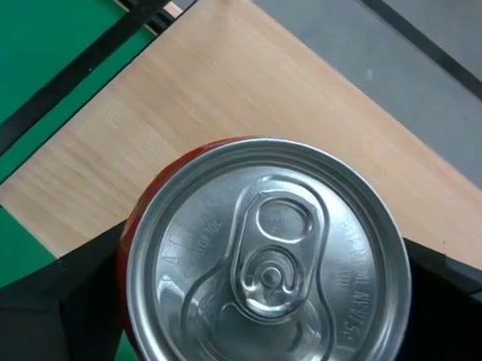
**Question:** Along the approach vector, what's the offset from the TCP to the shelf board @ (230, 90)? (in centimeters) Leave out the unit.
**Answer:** 11.1

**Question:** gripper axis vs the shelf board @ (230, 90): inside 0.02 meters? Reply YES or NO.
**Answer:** NO.

